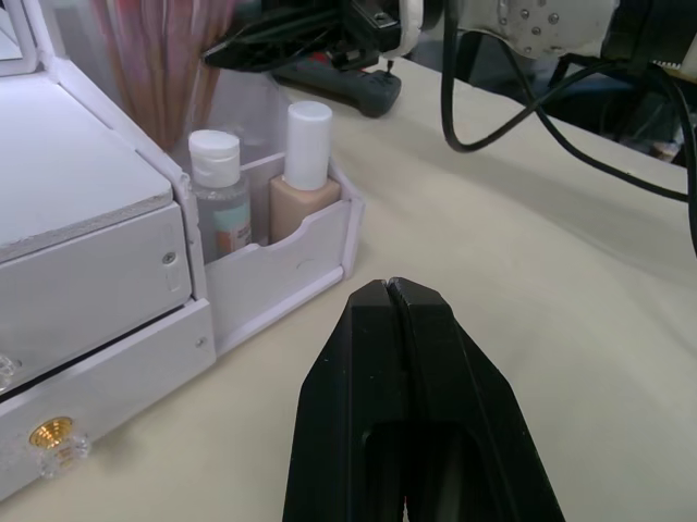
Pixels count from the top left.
- Camera distance of the surface at column 31, row 23?
- 201 mm
- Which one is farther, camera-wise: the surface at column 169, row 96 or the surface at column 119, row 221?
- the surface at column 169, row 96
- Which has more distance from the camera: the surface at column 252, row 306 or the surface at column 329, row 355?
- the surface at column 252, row 306
- Depth of the surface at column 178, row 387 from the viewer?
- 224 mm
- How far away from the viewer does the surface at column 309, row 196 sit?
- 254 mm
- Measure the surface at column 329, row 355 to the surface at column 178, row 387, straight line.
- 182 mm
